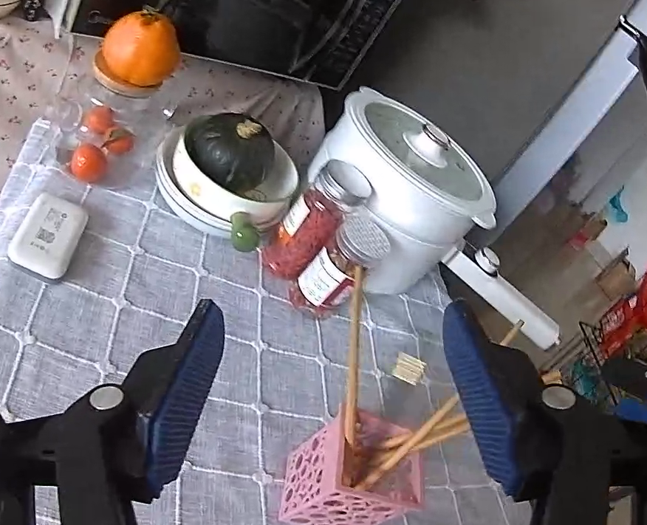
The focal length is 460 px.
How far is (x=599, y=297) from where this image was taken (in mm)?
2220

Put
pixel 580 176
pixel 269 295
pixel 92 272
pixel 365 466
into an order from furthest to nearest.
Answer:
pixel 580 176 → pixel 269 295 → pixel 92 272 → pixel 365 466

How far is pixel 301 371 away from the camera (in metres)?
0.459

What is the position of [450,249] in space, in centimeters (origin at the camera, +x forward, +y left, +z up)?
(57.9, -16.6, 1.5)

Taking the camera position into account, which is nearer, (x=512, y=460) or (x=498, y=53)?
(x=512, y=460)

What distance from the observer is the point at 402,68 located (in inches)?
32.16

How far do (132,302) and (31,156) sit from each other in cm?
21.8

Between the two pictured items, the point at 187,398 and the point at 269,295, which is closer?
the point at 187,398

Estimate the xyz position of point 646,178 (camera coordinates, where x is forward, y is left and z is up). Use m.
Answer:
(2.190, -1.934, 0.434)

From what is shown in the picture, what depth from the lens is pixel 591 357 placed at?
65.8 cm

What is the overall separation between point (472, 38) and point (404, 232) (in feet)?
1.454

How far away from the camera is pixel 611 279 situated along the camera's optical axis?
2.246 metres

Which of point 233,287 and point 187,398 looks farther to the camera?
point 233,287

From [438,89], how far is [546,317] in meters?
0.451

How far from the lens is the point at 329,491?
0.284 meters

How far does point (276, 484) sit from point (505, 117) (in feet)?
2.106

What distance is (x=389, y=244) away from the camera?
0.523 metres

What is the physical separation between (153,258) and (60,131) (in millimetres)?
202

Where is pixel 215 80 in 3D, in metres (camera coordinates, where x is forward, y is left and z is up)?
(0.598, 0.157, 0.255)

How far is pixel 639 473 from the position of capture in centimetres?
6.6

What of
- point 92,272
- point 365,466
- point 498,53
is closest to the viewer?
point 365,466

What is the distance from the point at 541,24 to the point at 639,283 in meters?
0.460

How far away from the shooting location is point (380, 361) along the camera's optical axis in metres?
0.527
